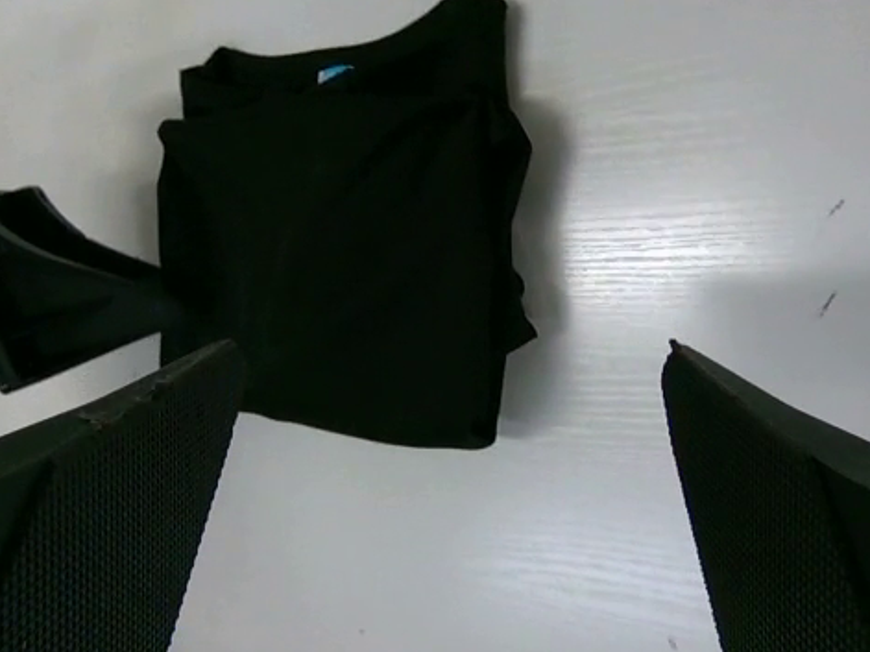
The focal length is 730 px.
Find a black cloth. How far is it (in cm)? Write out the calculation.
Location: (340, 183)
Opposite edges: (340, 48), (351, 434)
Apparent size = √((351 − 340)² + (434 − 48)²) = 386 px
Actual size ≈ 19.8 cm
Distance from the camera = focal length × actual size ÷ apparent size = 730 × 19.8 ÷ 386 = 37.4 cm
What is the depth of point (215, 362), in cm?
13.7
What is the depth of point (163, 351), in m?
0.450
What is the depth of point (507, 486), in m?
0.344
